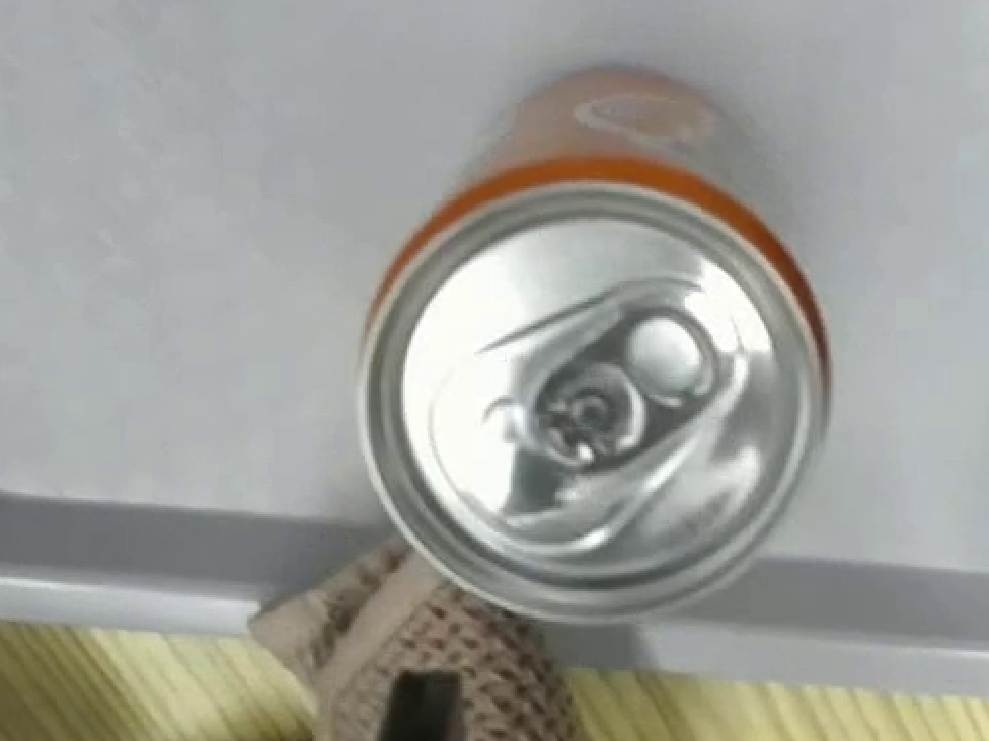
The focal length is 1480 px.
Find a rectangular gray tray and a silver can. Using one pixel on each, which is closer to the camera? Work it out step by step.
Rectangular gray tray: pixel (71, 90), depth ≈ 26.1 cm
Silver can: pixel (594, 333), depth ≈ 16.9 cm
Depths: 16.9 < 26.1
Answer: silver can
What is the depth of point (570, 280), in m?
0.167
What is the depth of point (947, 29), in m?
0.249
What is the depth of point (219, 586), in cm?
28.4
